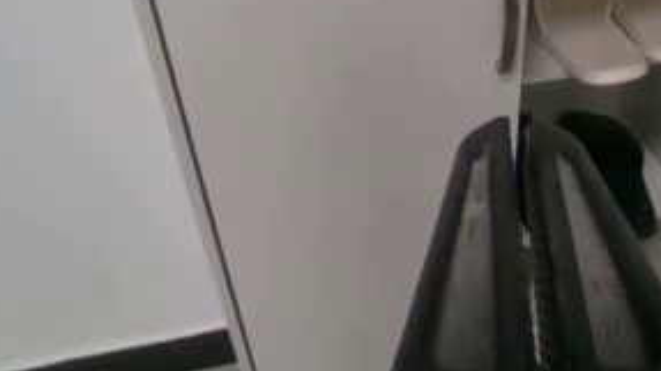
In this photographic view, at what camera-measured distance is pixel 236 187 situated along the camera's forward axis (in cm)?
51.5

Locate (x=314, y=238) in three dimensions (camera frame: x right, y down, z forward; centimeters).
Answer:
(-1.0, 3.8, 55.7)

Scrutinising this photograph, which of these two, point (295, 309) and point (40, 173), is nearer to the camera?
point (295, 309)

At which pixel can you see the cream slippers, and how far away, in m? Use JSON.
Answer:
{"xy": [632, 10], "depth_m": 0.609}

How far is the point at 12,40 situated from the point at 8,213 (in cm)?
19.8

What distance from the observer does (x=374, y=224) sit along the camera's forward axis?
0.559 metres

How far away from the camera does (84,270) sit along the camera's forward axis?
2.904 feet

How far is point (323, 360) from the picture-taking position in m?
0.653

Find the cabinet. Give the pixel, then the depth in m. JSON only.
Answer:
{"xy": [346, 141], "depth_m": 0.506}

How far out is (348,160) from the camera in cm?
51.7

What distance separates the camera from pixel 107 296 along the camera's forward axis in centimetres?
91.2

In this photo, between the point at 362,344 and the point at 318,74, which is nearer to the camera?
the point at 318,74

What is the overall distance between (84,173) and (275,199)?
0.343 meters

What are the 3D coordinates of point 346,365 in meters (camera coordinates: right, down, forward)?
(0.016, 0.155, 0.665)

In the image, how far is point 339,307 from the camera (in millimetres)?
612

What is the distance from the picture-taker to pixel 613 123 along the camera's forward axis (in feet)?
2.536

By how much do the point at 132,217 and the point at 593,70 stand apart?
51.4cm

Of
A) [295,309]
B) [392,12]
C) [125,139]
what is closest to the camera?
[392,12]
